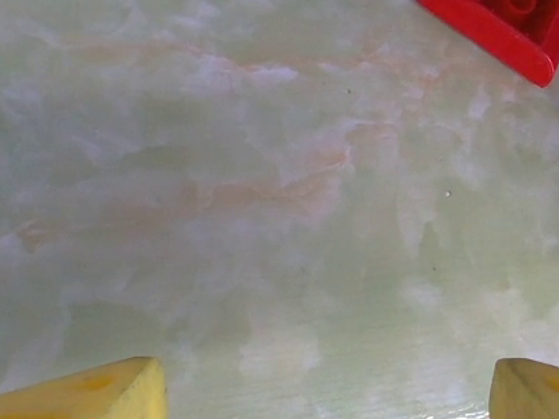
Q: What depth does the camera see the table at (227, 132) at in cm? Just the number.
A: 18.6
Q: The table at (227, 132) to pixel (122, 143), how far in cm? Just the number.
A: 3.4
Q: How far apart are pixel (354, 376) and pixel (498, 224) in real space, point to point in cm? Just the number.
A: 8.1
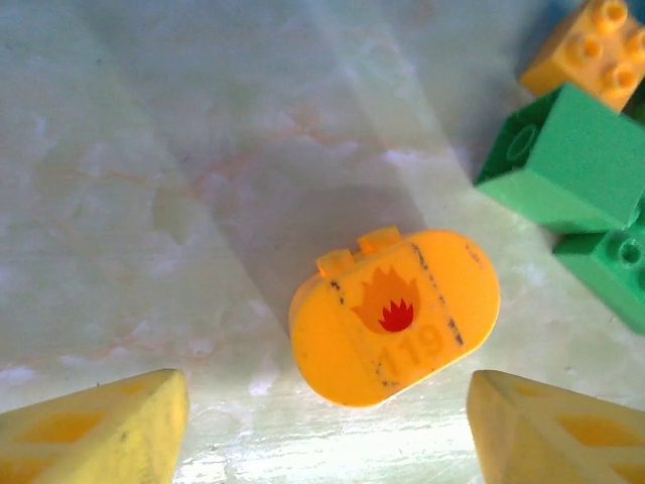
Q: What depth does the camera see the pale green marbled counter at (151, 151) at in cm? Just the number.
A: 13.5
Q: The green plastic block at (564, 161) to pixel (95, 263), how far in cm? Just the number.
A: 15.4
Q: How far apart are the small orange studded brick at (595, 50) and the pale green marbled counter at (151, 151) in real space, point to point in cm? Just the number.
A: 15.5
